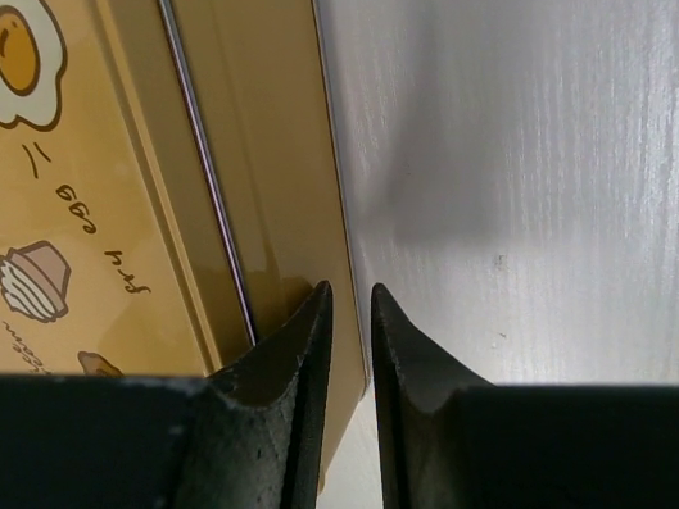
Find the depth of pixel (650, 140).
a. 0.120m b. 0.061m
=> a. 0.120m
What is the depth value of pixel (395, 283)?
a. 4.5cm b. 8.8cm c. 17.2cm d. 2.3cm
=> c. 17.2cm
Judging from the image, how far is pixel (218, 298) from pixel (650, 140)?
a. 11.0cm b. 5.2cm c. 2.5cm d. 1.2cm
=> a. 11.0cm
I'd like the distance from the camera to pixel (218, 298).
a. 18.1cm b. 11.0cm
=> b. 11.0cm
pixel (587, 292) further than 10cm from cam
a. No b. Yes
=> b. Yes
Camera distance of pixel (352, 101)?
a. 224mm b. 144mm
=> b. 144mm
